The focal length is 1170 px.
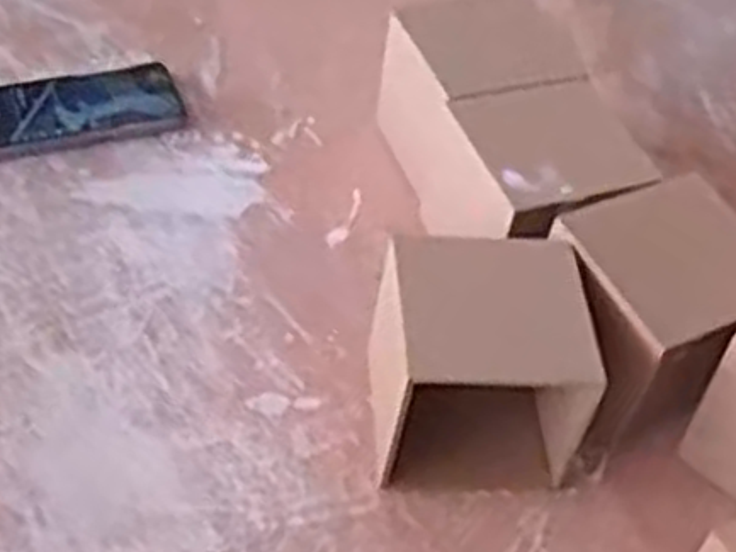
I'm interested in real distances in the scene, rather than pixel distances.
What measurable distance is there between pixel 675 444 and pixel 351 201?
0.957ft

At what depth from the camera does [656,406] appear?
0.727 m

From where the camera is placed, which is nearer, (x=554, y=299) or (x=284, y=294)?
(x=554, y=299)

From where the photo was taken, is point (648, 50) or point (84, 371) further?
point (648, 50)

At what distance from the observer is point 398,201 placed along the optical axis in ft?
2.885

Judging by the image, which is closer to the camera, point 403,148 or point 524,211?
point 524,211

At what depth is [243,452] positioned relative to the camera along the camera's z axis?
28.14 inches

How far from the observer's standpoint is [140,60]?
95.7 cm

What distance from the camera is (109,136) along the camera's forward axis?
0.894 metres

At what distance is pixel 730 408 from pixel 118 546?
361 mm

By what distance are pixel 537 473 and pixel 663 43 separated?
487mm

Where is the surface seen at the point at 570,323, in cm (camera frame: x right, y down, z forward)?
(11.4, 2.7, 66.6)

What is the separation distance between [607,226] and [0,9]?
21.32 inches

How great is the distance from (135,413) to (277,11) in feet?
1.428

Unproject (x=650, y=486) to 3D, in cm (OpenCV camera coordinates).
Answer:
(17.4, 13.0, 73.3)

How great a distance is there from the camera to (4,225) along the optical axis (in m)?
0.822

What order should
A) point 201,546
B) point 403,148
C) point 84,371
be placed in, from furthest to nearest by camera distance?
1. point 403,148
2. point 84,371
3. point 201,546

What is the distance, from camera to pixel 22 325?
76.4cm

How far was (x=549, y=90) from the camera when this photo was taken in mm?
790

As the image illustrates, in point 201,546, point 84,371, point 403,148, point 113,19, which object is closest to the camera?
point 201,546

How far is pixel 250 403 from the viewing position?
0.740 m

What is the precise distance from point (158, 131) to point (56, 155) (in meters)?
0.080

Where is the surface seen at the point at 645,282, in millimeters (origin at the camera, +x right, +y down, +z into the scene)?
(172, 4, 733)
